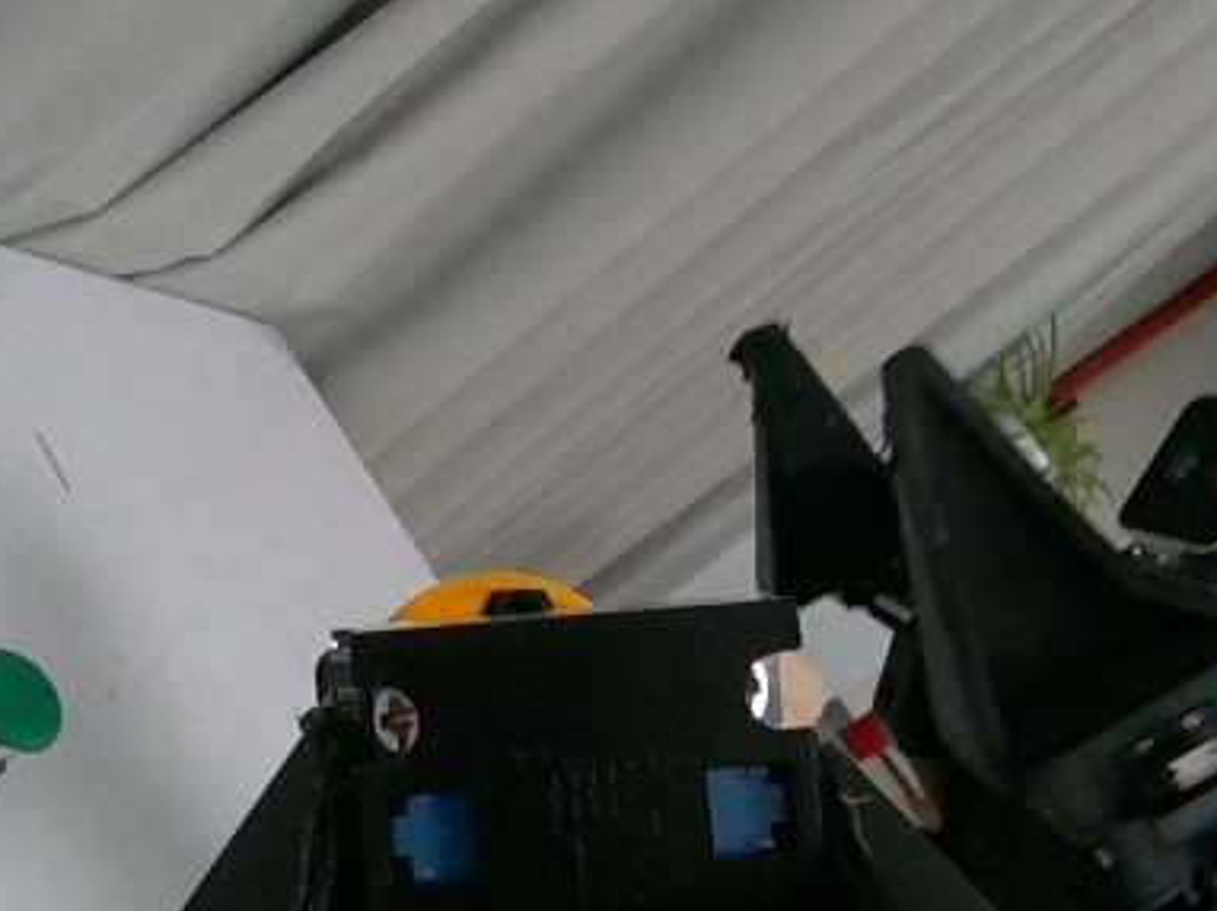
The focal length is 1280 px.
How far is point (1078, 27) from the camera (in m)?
1.108
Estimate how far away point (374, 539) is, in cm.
95.8
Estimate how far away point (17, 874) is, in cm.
46.4
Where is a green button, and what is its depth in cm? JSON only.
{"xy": [11, 699], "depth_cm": 41.3}
